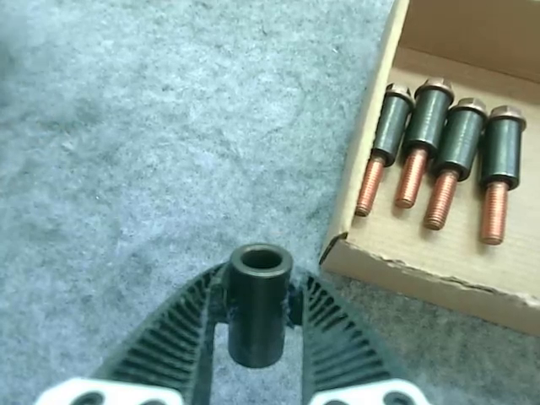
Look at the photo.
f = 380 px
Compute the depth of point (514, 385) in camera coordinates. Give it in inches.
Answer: 6.5
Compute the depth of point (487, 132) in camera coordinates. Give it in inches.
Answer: 7.8
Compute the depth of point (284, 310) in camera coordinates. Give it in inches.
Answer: 4.6
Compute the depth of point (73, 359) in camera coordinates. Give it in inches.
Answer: 6.3
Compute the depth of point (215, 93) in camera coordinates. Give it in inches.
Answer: 8.5
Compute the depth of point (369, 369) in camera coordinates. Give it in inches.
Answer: 3.3
